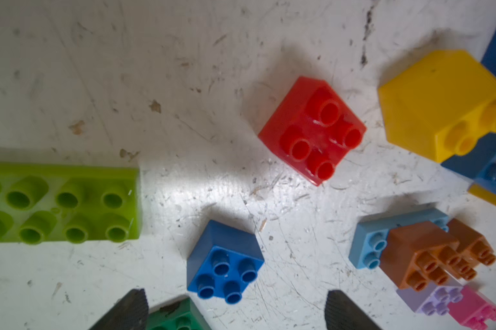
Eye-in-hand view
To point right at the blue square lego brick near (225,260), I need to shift 0.5 centimetres to the left and 0.8 centimetres up.
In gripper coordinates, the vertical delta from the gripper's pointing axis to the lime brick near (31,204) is 4.3 centimetres up.
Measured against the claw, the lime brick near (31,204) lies left.
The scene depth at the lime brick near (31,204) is 8.2 centimetres.
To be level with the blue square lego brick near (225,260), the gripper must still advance 1.4 centimetres.
